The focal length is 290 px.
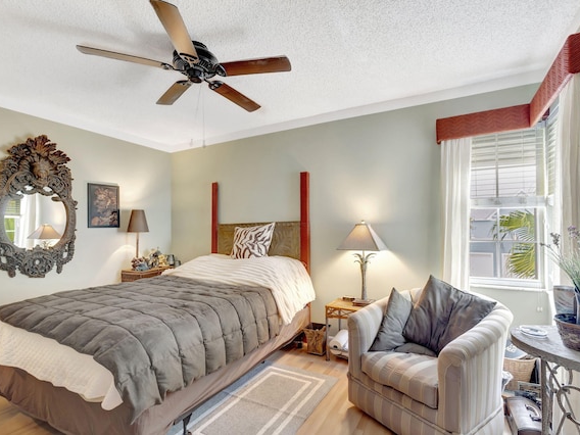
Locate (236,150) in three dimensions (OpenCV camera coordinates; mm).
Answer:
(-747, -934, 4133)

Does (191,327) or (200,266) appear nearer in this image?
(191,327)

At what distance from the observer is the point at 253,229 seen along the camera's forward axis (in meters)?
3.73

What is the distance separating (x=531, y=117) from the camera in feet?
7.73

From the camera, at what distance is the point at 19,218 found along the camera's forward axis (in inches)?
123

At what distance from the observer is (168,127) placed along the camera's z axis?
153 inches

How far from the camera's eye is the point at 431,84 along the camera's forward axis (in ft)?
8.91

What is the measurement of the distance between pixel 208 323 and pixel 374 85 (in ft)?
8.14

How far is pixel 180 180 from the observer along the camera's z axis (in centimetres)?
470

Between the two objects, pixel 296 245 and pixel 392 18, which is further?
pixel 296 245

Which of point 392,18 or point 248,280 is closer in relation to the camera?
point 392,18

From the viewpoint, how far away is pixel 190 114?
346 centimetres

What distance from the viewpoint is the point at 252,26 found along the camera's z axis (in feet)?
6.39

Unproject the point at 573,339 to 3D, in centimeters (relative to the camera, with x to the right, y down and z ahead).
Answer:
(120, 51, 122)

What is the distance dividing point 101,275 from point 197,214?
1.44m

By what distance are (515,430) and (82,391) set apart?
8.47 ft

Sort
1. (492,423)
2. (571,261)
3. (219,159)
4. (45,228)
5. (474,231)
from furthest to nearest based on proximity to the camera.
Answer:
1. (219,159)
2. (45,228)
3. (474,231)
4. (492,423)
5. (571,261)

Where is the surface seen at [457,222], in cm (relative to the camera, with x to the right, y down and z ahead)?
(154, 4, 266)

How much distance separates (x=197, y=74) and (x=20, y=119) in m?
2.43

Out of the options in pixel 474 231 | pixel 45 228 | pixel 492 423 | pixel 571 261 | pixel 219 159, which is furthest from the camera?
pixel 219 159

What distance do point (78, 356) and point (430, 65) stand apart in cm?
316

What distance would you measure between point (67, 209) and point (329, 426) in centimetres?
354

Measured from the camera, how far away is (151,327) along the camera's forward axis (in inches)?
68.1
